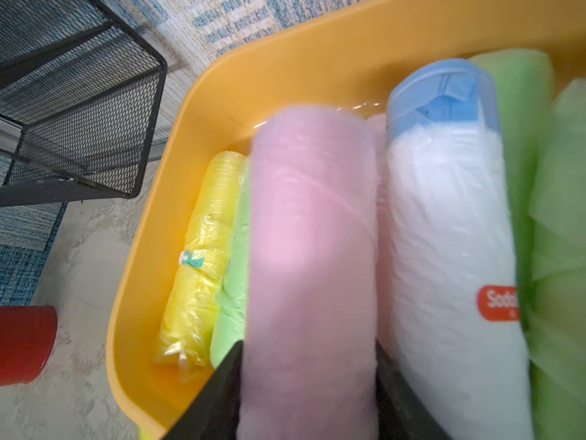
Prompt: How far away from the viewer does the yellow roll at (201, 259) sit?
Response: Its depth is about 186 mm.

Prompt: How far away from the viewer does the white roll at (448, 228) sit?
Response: Its depth is about 81 mm.

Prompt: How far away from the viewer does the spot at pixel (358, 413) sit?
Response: Its depth is about 71 mm.

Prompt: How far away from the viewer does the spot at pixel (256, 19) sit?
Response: Its depth is about 204 mm.

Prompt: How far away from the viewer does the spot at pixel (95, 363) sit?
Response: Its depth is about 297 mm.

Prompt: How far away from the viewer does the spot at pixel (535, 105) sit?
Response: Its depth is about 112 mm.

